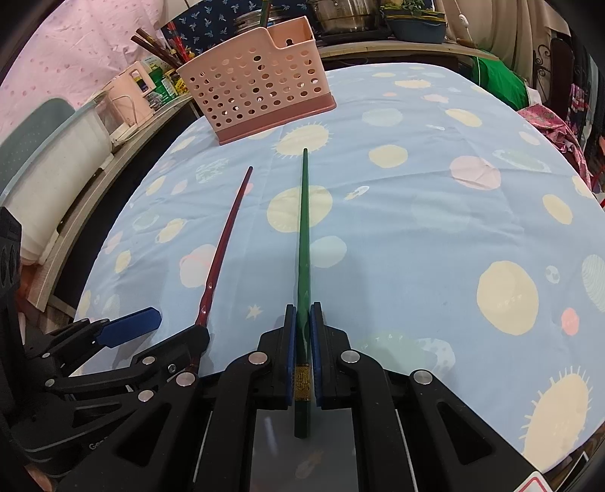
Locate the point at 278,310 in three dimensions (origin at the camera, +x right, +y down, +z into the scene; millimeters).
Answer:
(-15, 33, 137)

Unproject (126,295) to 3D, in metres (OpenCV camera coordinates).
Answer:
(-0.187, 0.044, 0.193)

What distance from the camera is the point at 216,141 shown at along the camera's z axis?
13.07 inches

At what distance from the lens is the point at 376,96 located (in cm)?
26.6

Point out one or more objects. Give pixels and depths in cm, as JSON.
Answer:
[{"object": "slim green chopstick", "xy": [303, 242], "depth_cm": 15.5}]

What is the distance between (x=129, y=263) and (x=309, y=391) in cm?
25.2

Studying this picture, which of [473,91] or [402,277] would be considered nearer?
[402,277]

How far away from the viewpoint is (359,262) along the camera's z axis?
138 millimetres

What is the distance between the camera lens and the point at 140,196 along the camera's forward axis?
12.82 inches

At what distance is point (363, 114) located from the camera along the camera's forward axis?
0.239m

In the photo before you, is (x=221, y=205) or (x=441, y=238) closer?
(x=441, y=238)

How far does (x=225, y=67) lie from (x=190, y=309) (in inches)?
11.13

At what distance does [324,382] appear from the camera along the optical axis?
0.066 meters

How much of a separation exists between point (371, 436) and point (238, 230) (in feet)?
0.568

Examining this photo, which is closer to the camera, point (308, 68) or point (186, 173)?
point (308, 68)

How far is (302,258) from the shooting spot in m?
0.149

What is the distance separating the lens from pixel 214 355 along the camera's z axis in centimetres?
13.0

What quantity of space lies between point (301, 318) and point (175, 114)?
80.6cm
